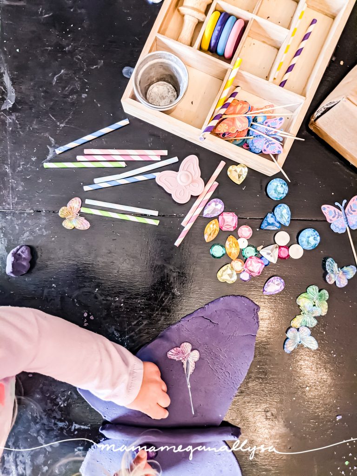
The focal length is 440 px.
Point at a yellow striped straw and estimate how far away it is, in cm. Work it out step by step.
Position in the image: (291, 40)
Edges: (274, 78), (305, 3)
Apparent size = √((305 − 274)² + (78 − 3)²) = 81 px
Physical size ≈ 8.8 cm
Distance = focal length × physical size ÷ apparent size = 440 × 8.8 ÷ 81 = 47.8 cm
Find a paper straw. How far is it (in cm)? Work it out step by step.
Position in the image: (136, 170)
Edges: (94, 182), (178, 159)
Apparent size = √((178 − 94)² + (182 − 159)²) = 87 px
Physical size ≈ 10.2 cm
Distance = focal length × physical size ÷ apparent size = 440 × 10.2 ÷ 87 = 51.6 cm
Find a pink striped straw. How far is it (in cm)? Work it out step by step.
Position in the image: (123, 152)
Edges: (84, 151), (167, 153)
Apparent size = √((167 − 84)² + (153 − 151)²) = 83 px
Physical size ≈ 9.7 cm
Distance = focal length × physical size ÷ apparent size = 440 × 9.7 ÷ 83 = 51.4 cm
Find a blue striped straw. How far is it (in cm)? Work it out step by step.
Position in the image: (120, 181)
Edges: (82, 189), (158, 175)
Apparent size = √((158 − 82)² + (189 − 175)²) = 77 px
Physical size ≈ 9.0 cm
Distance = focal length × physical size ÷ apparent size = 440 × 9.0 ÷ 77 = 51.4 cm
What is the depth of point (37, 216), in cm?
51.4
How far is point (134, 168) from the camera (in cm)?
51.2
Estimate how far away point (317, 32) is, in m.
0.504
